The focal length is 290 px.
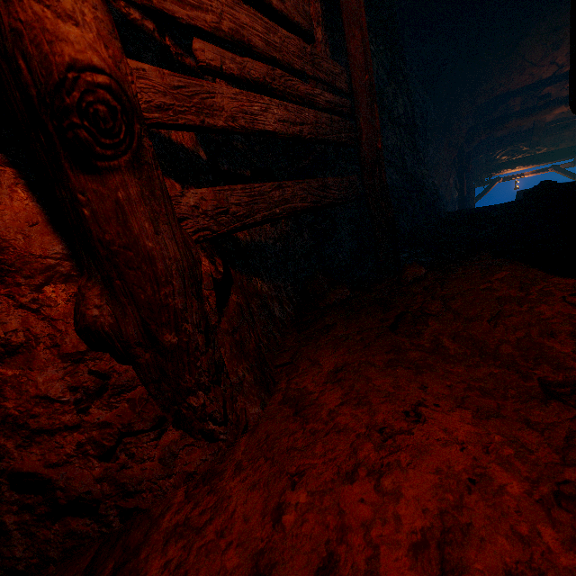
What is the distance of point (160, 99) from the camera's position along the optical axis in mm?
1271

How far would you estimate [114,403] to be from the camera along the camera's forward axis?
2.99ft

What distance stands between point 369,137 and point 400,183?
2.81 metres

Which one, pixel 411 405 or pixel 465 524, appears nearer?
pixel 465 524

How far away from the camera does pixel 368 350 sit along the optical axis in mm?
1536

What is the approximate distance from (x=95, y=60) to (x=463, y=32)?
8.95m

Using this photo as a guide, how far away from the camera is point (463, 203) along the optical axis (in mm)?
9602

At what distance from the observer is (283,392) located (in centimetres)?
134

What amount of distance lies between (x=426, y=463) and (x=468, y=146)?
12.6 m

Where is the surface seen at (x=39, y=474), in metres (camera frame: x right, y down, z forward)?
(-0.73, 0.55, 0.85)

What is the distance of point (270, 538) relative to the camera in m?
0.71

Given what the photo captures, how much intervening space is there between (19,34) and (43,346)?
2.60 feet

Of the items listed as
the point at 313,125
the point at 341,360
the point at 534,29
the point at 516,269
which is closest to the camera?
the point at 341,360

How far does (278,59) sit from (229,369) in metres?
2.07

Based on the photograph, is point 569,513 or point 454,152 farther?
point 454,152

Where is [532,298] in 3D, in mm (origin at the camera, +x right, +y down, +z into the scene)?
(1367, 58, 1611)

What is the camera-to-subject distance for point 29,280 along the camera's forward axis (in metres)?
0.86

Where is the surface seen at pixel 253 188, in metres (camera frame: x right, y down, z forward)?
(-0.20, -0.59, 1.70)

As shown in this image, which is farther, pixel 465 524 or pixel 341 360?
pixel 341 360

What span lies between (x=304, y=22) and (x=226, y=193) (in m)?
1.77

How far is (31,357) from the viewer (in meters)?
0.84

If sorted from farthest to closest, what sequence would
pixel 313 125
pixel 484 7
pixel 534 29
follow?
pixel 534 29, pixel 484 7, pixel 313 125

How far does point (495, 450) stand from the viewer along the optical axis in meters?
0.88
